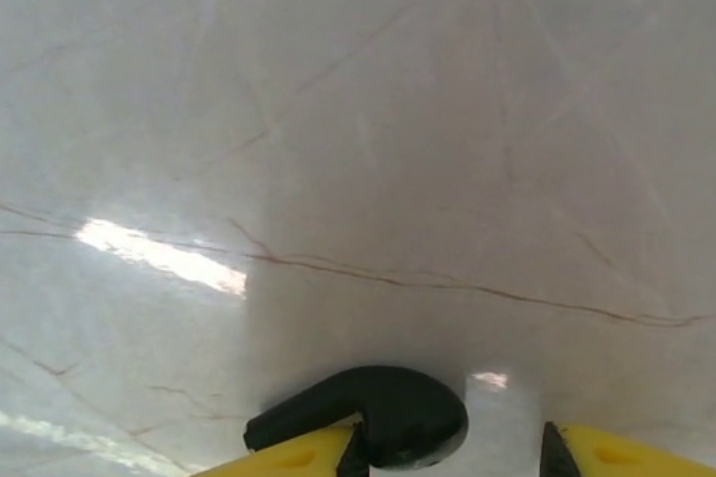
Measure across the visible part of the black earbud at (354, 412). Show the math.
Physical span ≈ 2.8 cm
Edge pixels: (282, 402), (466, 428)
Apparent span = √((466 - 282)² + (428 - 402)²) = 186 px
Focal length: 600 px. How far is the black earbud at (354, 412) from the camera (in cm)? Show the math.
Depth = focal length · physical span / apparent span = 600 · 2.8 / 186 = 9.0 cm
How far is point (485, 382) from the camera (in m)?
0.091
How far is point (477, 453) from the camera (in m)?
0.096
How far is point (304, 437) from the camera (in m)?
0.083
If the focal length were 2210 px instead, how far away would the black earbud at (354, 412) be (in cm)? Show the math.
Depth = focal length · physical span / apparent span = 2210 · 2.8 / 186 = 33.3 cm
